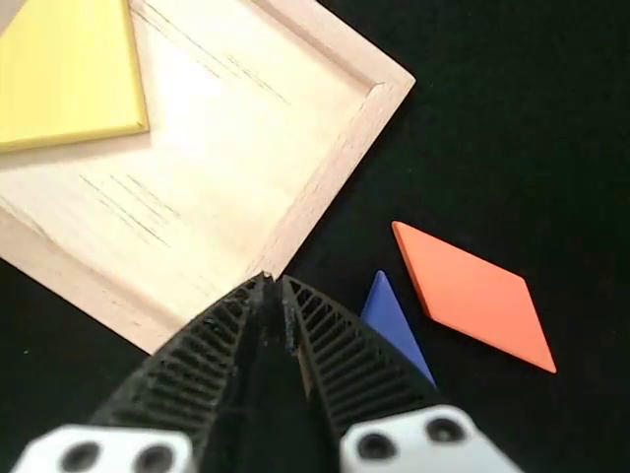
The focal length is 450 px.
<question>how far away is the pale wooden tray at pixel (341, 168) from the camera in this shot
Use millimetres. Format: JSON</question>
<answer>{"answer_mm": 148}</answer>
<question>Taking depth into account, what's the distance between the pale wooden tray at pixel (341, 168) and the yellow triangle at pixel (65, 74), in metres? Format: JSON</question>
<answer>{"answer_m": 0.091}</answer>
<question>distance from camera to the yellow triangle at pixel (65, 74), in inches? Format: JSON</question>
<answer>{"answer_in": 5.5}</answer>
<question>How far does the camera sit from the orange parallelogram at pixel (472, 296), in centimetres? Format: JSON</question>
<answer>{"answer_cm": 15.1}</answer>
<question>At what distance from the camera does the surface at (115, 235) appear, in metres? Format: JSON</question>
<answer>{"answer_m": 0.146}</answer>
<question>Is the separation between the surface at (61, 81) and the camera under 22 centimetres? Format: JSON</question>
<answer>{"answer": true}</answer>
